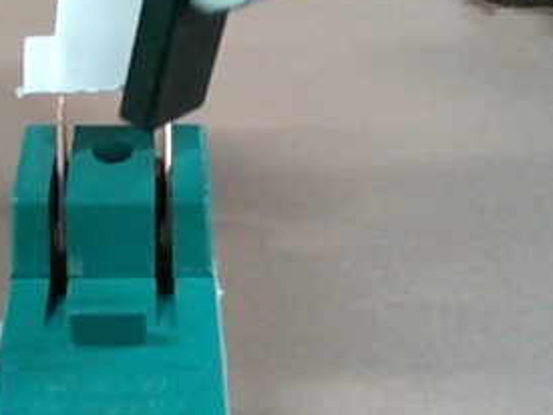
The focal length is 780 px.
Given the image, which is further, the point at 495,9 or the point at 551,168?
the point at 495,9

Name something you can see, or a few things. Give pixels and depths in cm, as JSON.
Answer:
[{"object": "load switch", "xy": [107, 399], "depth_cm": 14.0}]

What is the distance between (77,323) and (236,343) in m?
0.056

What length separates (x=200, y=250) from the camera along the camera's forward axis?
161 millimetres

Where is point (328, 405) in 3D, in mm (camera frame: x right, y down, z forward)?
(11, 45, 183)

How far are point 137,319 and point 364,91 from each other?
16.1 cm

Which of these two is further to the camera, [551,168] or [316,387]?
[551,168]

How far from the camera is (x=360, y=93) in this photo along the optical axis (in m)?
0.284

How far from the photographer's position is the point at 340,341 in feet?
0.649

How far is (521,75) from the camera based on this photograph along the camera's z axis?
0.992 feet

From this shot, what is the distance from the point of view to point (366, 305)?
20.8cm

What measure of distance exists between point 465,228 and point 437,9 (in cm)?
13.6

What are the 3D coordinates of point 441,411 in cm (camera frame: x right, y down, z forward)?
(3.7, 4.7, 18.5)

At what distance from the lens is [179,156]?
169 mm

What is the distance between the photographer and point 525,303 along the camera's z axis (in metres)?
0.215

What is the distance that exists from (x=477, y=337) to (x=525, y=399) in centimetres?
1.9

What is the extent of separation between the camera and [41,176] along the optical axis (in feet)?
0.521

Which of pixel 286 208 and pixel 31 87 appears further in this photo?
pixel 286 208
